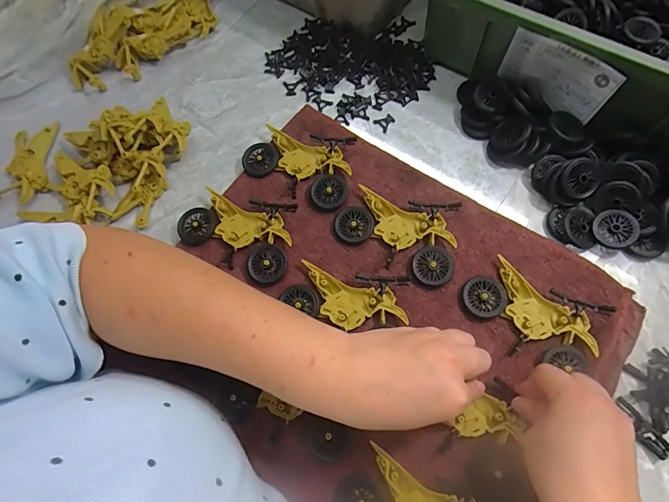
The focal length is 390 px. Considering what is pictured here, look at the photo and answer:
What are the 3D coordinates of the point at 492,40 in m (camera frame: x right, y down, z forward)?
(0.160, -0.213, 0.396)

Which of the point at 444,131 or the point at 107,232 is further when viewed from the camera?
the point at 444,131

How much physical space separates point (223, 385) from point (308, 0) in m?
0.46

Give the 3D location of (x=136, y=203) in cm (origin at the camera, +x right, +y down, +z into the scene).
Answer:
(-20.7, -5.0, 41.0)

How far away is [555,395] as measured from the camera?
0.27 m

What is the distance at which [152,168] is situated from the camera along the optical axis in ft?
1.34

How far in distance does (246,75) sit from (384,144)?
19.4 centimetres

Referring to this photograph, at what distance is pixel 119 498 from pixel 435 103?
1.460ft

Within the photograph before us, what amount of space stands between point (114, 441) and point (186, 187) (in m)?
0.27

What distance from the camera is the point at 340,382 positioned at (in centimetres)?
24.5

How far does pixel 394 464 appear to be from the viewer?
0.30 meters

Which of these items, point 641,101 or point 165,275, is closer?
point 165,275

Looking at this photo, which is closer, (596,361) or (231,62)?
(596,361)

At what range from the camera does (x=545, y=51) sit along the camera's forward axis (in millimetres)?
368

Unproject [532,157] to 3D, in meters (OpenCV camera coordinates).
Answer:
(0.200, -0.094, 0.395)

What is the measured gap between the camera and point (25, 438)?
19.4 centimetres

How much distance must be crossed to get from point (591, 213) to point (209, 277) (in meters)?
0.36

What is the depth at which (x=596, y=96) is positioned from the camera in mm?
367

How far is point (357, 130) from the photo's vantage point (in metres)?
0.44

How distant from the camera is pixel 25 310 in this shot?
228 mm

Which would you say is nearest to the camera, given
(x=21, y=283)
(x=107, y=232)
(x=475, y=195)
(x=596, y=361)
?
(x=21, y=283)

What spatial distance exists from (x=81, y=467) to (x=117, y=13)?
0.53 metres

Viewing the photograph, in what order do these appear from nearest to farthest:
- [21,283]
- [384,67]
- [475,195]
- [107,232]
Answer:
[21,283] < [107,232] < [475,195] < [384,67]
